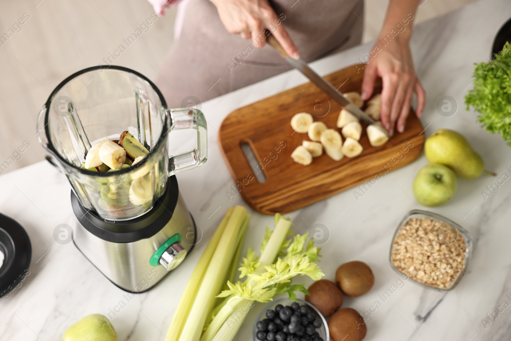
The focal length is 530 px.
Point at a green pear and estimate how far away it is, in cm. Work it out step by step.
Pixel: (453, 153)
Edge pixels: (429, 137), (482, 172)
Size in pixels = sqrt((482 - 429)**2 + (172 - 137)**2) = 64 px
Physical size ~ 9.8 cm
Distance from the camera = focal length * physical size / size in pixels = 530 * 9.8 / 64 = 81.2 cm
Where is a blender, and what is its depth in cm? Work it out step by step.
Pixel: (117, 192)
Edge pixels: (95, 67), (152, 286)
Size in pixels = sqrt((152 - 95)**2 + (286 - 67)**2) = 226 px
Physical size ~ 27.9 cm
Distance from the camera = focal length * physical size / size in pixels = 530 * 27.9 / 226 = 65.4 cm
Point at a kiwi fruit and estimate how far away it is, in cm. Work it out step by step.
Pixel: (324, 296)
Edge pixels: (311, 283), (337, 309)
Size in pixels = sqrt((337 - 311)**2 + (309 - 283)**2) = 37 px
Physical size ~ 4.9 cm
Distance from the camera = focal length * physical size / size in pixels = 530 * 4.9 / 37 = 70.2 cm
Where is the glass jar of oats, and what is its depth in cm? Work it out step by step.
Pixel: (430, 250)
Edge pixels: (398, 226), (462, 273)
Size in pixels = sqrt((462 - 398)**2 + (273 - 226)**2) = 79 px
Physical size ~ 11.4 cm
Distance from the camera = focal length * physical size / size in pixels = 530 * 11.4 / 79 = 76.5 cm
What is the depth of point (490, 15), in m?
0.98
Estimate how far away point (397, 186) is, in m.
0.84
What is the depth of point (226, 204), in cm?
82.5
